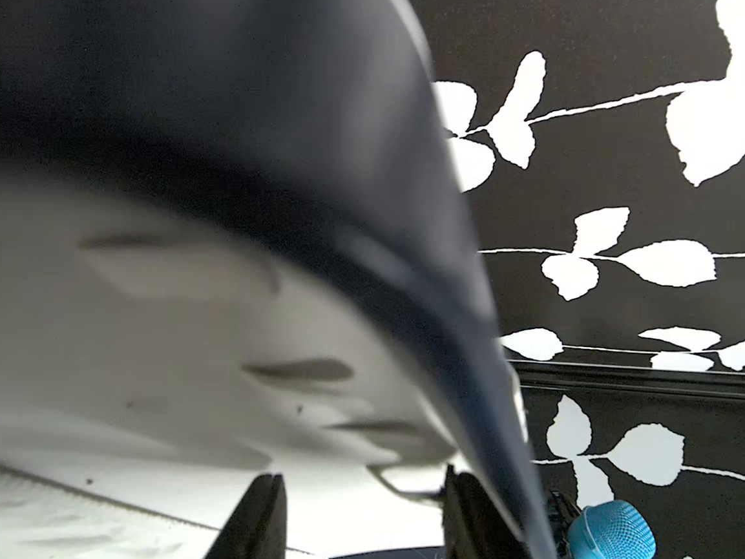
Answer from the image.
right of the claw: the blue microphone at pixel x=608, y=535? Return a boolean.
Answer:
true
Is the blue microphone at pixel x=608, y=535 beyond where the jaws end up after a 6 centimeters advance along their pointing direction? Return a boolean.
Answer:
true
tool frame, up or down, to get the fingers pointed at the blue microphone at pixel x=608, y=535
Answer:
down
